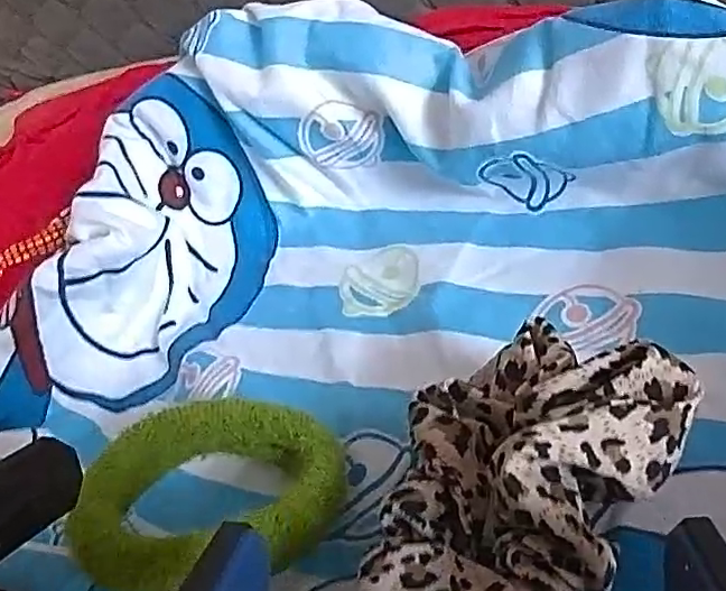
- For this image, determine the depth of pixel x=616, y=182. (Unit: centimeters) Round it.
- 24 cm
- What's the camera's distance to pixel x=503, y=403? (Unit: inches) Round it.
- 7 in
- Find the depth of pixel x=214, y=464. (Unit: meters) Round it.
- 0.22 m
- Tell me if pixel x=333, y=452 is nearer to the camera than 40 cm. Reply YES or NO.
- YES
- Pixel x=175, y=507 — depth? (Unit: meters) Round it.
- 0.21 m
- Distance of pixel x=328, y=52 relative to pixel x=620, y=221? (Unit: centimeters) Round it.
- 13 cm
